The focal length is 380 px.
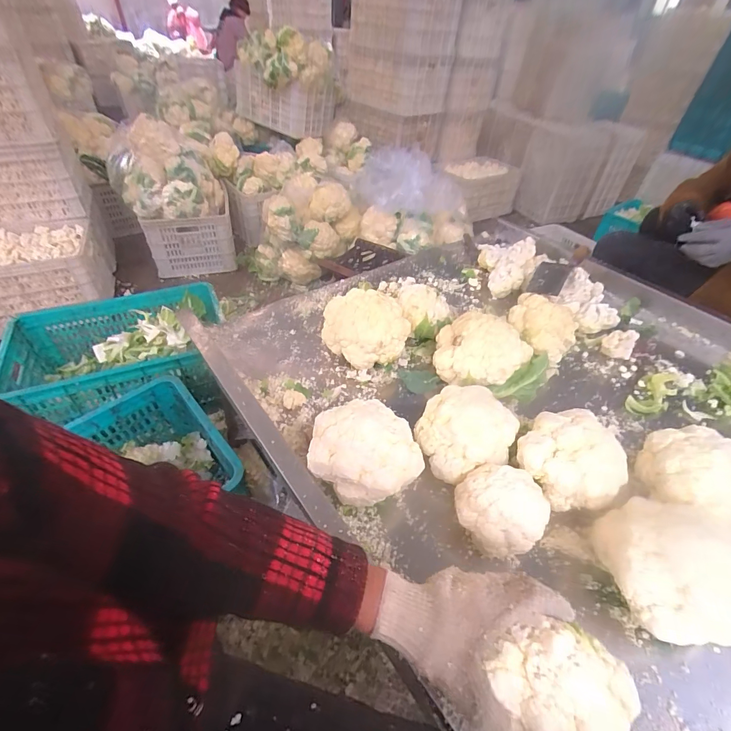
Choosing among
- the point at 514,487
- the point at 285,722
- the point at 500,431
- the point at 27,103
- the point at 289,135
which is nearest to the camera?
the point at 285,722

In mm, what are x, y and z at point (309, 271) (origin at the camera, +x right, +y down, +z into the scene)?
(-240, -398, 1597)

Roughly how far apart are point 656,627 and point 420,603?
0.311 m

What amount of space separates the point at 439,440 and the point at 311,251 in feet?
3.754

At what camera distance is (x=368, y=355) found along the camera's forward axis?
747 mm

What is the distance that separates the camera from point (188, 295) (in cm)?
116.1

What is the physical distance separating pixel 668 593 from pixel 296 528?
429 mm

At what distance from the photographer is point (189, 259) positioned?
1.649m

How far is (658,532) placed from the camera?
454 mm

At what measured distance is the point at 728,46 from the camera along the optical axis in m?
1.397

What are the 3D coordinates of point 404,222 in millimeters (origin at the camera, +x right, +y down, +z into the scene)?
(147, -540, 1418)

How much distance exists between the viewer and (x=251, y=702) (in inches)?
13.34

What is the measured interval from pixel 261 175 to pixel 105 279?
0.853 m

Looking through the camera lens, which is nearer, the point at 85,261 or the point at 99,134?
the point at 85,261

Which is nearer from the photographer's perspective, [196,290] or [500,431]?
[500,431]

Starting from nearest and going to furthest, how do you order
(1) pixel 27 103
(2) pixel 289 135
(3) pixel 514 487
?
(3) pixel 514 487 → (1) pixel 27 103 → (2) pixel 289 135

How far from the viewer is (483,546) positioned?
1.678 ft

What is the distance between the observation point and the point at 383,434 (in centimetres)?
51.6

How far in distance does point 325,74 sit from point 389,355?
195.1cm

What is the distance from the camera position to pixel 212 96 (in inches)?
90.76

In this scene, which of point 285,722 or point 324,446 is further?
point 324,446

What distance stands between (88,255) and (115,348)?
23.68 inches

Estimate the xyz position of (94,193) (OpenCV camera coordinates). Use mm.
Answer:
(-1275, -808, 1768)
